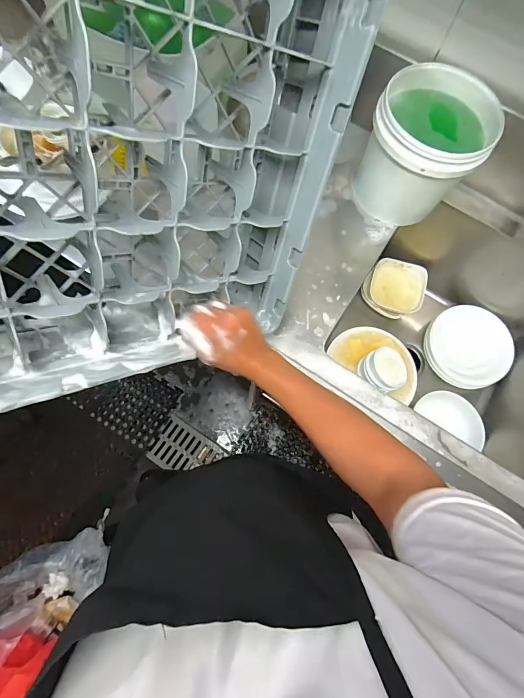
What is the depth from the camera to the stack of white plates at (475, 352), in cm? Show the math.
Edge pixels: (423, 348), (515, 348)
Actual size across the view ≈ 26.0 cm
Size in pixels = 515 − 423 = 92 px
Focal length ≈ 350 px
Depth = focal length × actual size / size in pixels = 350 × 26.0 / 92 = 98.9 cm
